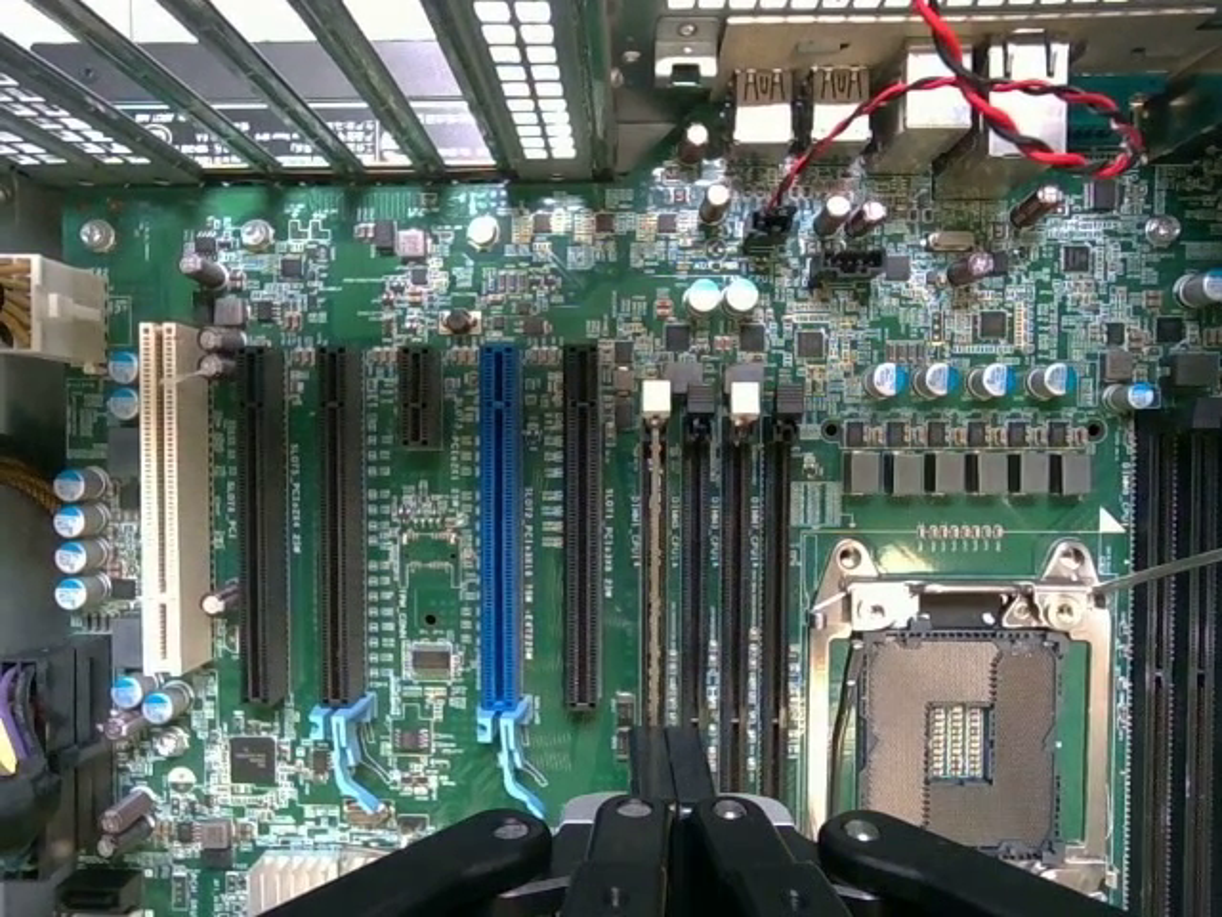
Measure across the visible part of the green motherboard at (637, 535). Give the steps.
Actual size ≈ 23.8 cm
Edges: (198, 542), (1131, 528)
Size in the image = √((1131 − 198)² + (542 − 528)²) = 933 px
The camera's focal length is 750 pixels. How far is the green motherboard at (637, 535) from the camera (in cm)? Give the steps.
Distance = focal length × actual size ÷ size in the image = 750 × 23.8 ÷ 933 = 19.1 cm
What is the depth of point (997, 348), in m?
0.190
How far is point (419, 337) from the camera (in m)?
0.194
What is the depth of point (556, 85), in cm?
14.2
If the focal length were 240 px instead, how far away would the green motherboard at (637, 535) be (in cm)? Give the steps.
Distance = focal length × actual size ÷ size in the image = 240 × 23.8 ÷ 933 = 6.1 cm
